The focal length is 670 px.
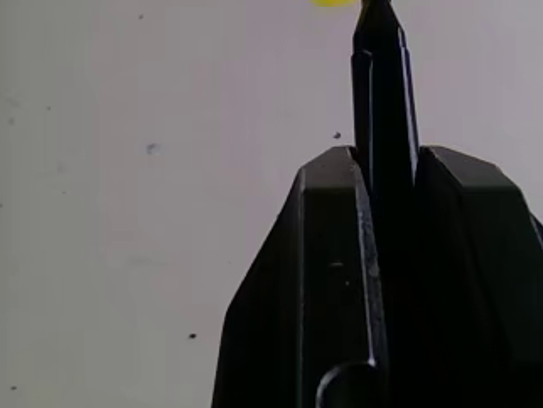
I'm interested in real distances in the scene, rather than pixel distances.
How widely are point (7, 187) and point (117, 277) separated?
4.5cm

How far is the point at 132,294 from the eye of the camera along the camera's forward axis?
20.1cm

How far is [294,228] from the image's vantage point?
0.239ft

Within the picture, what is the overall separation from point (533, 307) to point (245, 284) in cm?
2.9

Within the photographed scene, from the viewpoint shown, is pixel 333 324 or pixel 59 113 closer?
pixel 333 324

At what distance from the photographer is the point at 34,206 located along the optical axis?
208 millimetres

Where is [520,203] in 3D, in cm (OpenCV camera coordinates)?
(2.7, 0.0, 7.2)

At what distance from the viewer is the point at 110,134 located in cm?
22.3

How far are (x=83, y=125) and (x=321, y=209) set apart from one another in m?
0.166

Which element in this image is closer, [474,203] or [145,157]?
[474,203]

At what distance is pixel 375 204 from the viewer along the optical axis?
8.5 centimetres

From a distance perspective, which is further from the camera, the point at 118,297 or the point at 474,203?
the point at 118,297

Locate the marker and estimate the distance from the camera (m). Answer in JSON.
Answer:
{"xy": [383, 83], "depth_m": 0.097}

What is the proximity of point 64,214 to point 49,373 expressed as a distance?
4.8cm

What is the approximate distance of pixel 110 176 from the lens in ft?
0.711

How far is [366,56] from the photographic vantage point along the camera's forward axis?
0.324 ft

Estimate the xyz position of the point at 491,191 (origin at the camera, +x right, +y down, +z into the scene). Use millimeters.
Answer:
(24, -1, 73)

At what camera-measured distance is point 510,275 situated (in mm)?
64
